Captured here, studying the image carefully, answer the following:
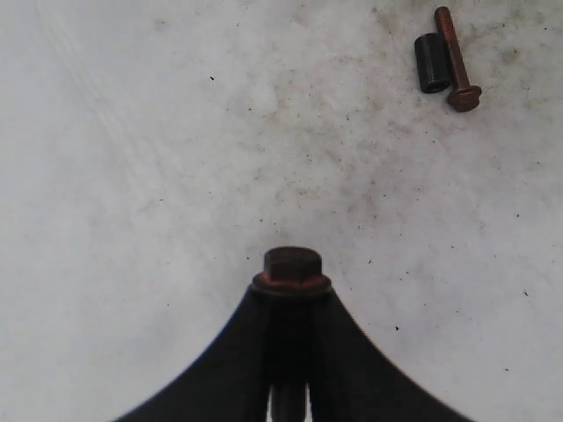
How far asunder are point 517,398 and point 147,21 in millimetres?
323

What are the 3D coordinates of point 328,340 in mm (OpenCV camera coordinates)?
(9, 29, 86)

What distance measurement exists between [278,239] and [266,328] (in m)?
0.170

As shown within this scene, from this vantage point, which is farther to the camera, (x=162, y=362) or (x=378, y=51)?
(x=378, y=51)

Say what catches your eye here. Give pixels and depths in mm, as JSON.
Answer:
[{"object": "loose sleeve", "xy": [431, 64], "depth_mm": 274}, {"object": "held bolt", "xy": [292, 266], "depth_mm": 105}, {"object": "loose bolt", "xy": [457, 57], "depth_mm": 278}]

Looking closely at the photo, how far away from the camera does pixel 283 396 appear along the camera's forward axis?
10.6 cm

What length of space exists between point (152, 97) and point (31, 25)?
9.9 centimetres

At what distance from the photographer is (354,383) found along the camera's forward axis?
7.1 centimetres

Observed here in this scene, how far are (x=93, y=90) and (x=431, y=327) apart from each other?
0.254m

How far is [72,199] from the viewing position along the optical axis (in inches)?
10.52

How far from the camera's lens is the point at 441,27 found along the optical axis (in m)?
0.288

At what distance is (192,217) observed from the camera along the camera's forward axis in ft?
0.868

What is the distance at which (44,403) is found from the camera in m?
0.241

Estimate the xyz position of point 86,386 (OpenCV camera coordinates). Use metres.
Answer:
(-0.108, 0.108, 0.243)

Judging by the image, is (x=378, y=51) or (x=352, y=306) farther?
(x=378, y=51)

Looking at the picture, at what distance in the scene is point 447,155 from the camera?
0.900ft

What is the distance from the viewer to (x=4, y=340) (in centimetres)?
24.8
